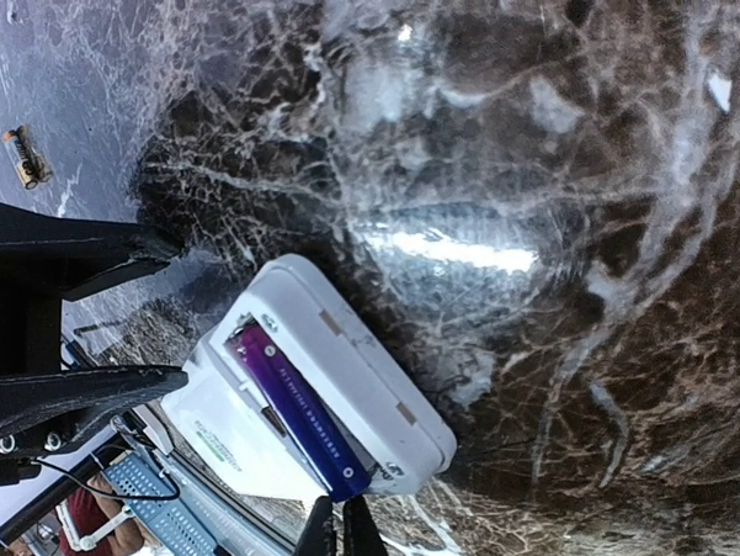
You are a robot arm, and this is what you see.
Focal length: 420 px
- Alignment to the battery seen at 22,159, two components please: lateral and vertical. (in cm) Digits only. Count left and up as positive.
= (19.2, 7.7)
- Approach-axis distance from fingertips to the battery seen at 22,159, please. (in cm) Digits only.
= 15.0
